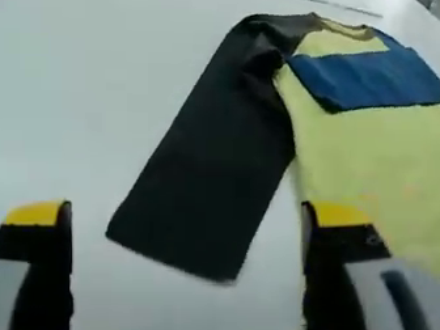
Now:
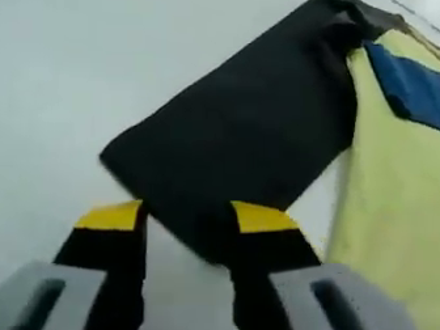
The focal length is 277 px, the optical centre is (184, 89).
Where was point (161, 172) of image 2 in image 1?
[157, 230]
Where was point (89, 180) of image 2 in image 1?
[108, 256]
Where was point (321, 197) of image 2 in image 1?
[284, 205]
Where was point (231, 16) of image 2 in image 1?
[164, 76]
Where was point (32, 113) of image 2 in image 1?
hidden
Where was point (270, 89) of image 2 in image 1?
[216, 134]
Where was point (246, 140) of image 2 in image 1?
[211, 183]
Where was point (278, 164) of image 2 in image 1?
[242, 193]
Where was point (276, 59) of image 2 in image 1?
[214, 104]
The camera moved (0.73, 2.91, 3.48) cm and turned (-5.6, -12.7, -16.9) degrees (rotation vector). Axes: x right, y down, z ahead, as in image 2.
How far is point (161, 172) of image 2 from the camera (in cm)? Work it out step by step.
In image 1: (157, 230)
Lens distortion: too large to triangulate
Estimated depth ≈ 13.6 cm
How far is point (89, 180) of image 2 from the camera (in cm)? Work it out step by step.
In image 1: (108, 256)
Lens distortion: too large to triangulate
Estimated depth ≈ 12.8 cm
